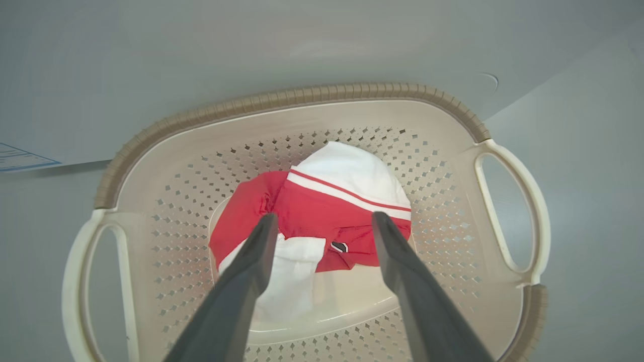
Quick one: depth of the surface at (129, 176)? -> 16.5 cm from the camera.
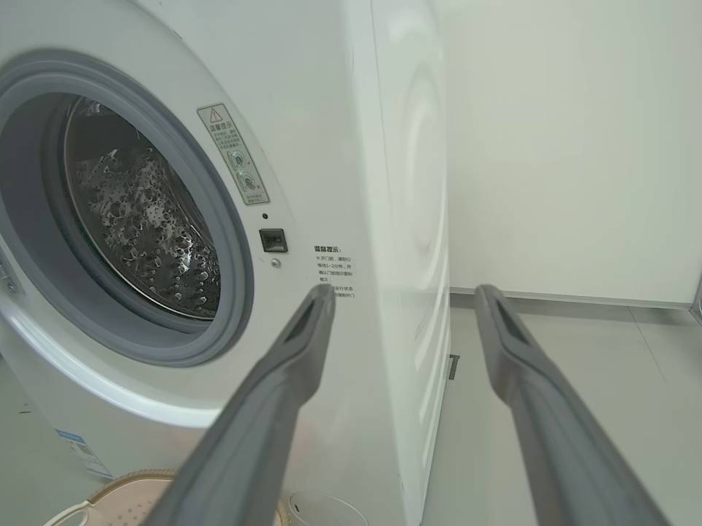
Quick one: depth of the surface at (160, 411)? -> 47.9 cm from the camera.
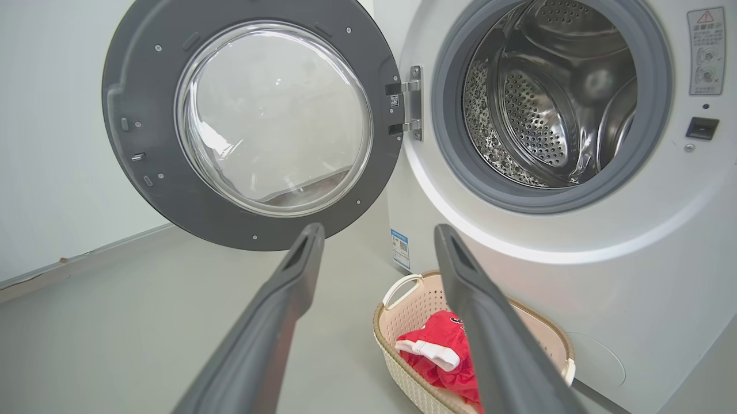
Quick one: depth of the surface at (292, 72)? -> 41.3 cm from the camera.
